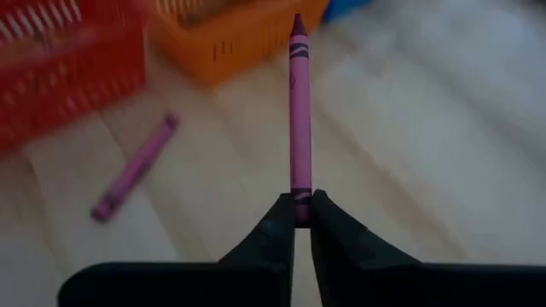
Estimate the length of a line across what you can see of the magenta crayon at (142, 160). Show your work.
True size ~ 7.9 cm
Edge pixels: (97, 219), (177, 117)
Size in the image = sqrt((177 - 97)**2 + (219 - 117)**2) = 130 px
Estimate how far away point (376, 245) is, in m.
0.064
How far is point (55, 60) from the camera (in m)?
0.141
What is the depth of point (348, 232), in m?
0.071
